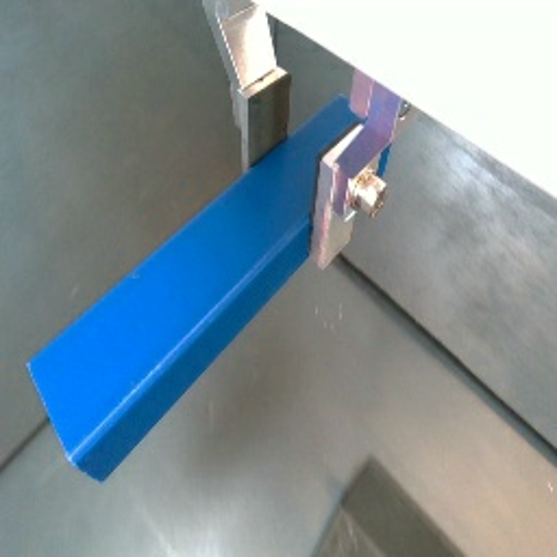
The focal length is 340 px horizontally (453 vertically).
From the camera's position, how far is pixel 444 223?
1.029 ft

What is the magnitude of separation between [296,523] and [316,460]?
0.039 meters

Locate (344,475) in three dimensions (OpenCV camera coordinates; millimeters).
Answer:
(60, 119, 277)

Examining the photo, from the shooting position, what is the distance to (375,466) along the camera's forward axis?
278 millimetres

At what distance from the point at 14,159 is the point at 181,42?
0.519 ft

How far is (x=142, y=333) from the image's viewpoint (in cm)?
11.4

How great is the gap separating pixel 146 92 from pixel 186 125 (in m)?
0.040

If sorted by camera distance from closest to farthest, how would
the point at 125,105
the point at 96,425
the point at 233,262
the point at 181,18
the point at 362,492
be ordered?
the point at 96,425 < the point at 233,262 < the point at 362,492 < the point at 125,105 < the point at 181,18

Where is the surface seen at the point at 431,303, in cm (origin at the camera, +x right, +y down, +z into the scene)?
(15.1, 1.6, 32.1)

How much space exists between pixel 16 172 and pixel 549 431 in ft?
1.491

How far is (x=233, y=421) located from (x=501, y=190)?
0.276m

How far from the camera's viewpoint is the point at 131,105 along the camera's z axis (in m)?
0.290

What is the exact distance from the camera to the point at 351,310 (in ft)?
1.113

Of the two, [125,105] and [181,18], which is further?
[181,18]

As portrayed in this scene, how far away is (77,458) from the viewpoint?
0.098 m

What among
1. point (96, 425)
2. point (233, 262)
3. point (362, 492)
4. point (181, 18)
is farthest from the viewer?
point (181, 18)

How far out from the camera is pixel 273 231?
0.444 feet

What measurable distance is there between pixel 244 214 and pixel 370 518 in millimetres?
208

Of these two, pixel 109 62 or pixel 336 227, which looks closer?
pixel 336 227

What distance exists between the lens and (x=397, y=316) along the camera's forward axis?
0.340 meters

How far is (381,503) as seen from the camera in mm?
246

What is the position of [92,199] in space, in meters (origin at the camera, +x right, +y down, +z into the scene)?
(-0.147, -0.050, 0.278)

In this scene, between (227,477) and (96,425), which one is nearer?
(96,425)
